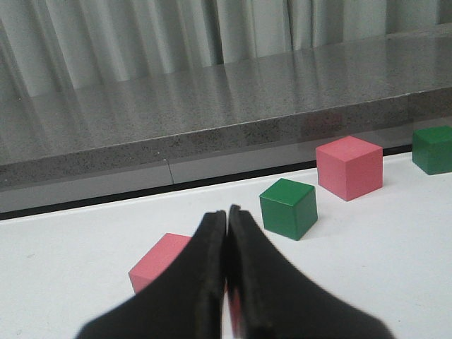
<question>Give a pixel on a pink cube, and its distance along the optical axis in mm.</question>
<answer>(159, 262), 316 mm</answer>
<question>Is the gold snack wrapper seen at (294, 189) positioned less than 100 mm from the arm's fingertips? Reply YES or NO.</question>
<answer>There isn't a gold snack wrapper in this view.</answer>
